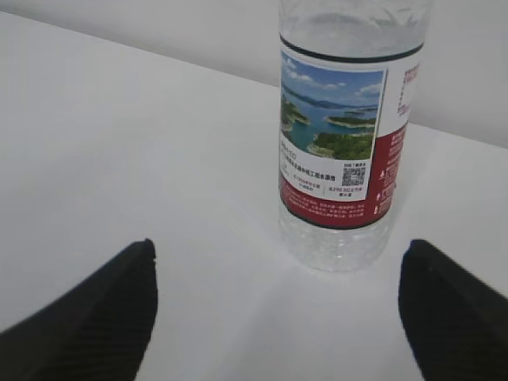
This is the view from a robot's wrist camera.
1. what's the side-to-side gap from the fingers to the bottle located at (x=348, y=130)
Looks like 32 millimetres right.
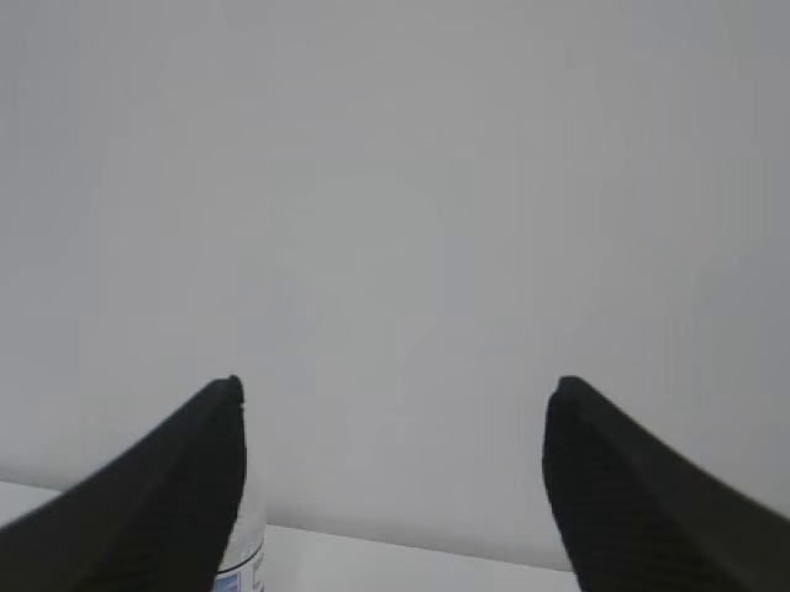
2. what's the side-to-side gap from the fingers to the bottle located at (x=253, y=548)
Looks like 83 millimetres left.
